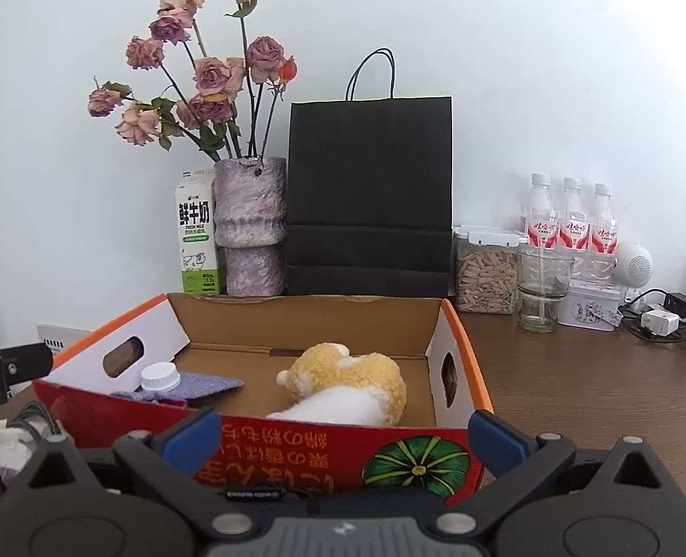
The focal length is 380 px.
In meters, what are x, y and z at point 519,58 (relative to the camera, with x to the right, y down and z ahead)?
(0.308, -0.402, 0.544)

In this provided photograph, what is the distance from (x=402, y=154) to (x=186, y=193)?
382 mm

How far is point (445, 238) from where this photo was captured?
0.538m

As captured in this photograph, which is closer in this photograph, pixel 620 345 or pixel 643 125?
pixel 620 345

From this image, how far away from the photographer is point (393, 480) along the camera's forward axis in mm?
188

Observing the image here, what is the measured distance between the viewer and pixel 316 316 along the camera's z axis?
41.2 centimetres

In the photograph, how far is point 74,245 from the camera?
0.861 meters

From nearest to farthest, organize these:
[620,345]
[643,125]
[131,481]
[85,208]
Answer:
[131,481]
[620,345]
[643,125]
[85,208]

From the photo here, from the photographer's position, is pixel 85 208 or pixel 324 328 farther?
pixel 85 208

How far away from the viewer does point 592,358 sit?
39.6cm

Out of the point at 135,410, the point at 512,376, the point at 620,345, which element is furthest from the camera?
the point at 620,345

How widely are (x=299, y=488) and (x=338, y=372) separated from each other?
9.4cm

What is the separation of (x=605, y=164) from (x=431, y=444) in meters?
0.641

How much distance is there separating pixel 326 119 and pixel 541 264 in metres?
0.383

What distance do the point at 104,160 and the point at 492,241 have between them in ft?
2.880

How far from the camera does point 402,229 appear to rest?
556 millimetres

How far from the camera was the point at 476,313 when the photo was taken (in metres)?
0.561

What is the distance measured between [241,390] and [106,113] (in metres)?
0.578

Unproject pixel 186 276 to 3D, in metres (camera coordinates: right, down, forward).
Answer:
(-0.293, -0.008, 0.672)

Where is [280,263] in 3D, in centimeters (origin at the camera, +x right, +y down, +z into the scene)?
(-10.9, -2.6, 66.0)

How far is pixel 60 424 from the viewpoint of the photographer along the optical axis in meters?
0.203

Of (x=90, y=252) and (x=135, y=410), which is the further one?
(x=90, y=252)

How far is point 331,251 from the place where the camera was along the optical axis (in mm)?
589
